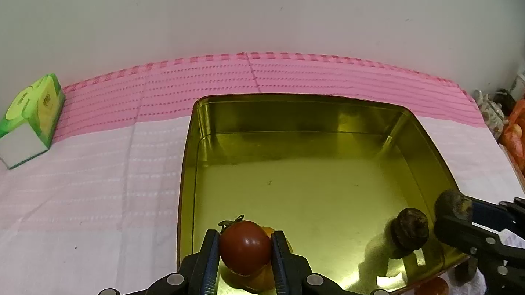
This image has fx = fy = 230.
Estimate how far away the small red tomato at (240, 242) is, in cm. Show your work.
Real size ≈ 2.7 cm
Edges: (227, 226), (261, 268)
Apparent size = √((261 − 227)² + (268 − 226)²) = 54 px
Distance from the camera = focal length × real size ÷ apparent size = 230 × 2.7 ÷ 54 = 11.5 cm
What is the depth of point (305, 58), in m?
0.342
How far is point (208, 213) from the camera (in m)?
0.181
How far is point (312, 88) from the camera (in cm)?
29.1
